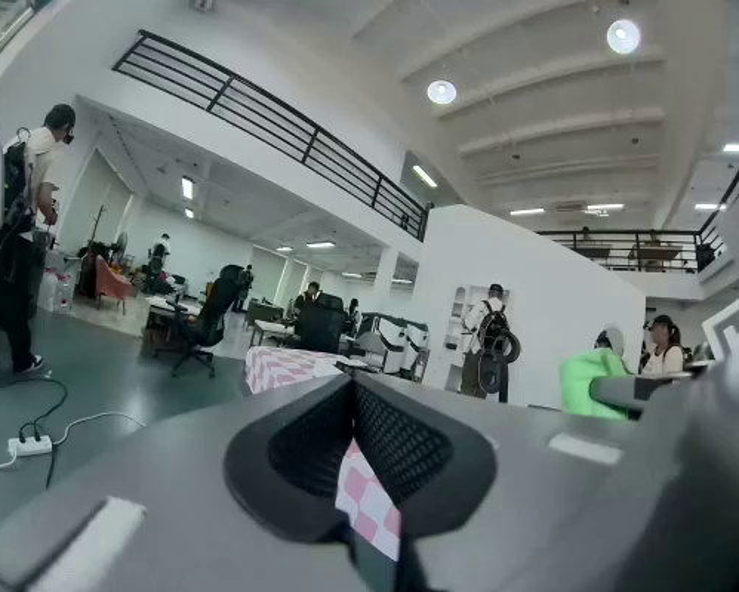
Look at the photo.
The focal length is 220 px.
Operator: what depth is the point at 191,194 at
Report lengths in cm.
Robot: ~326.9 cm
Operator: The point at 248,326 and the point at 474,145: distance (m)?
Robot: ~8.008 m
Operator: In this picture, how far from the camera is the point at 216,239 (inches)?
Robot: ~230.8 in
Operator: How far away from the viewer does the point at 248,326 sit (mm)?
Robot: ~5364 mm
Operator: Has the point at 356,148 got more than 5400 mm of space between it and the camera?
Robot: No
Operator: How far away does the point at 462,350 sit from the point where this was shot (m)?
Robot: ~3.635 m
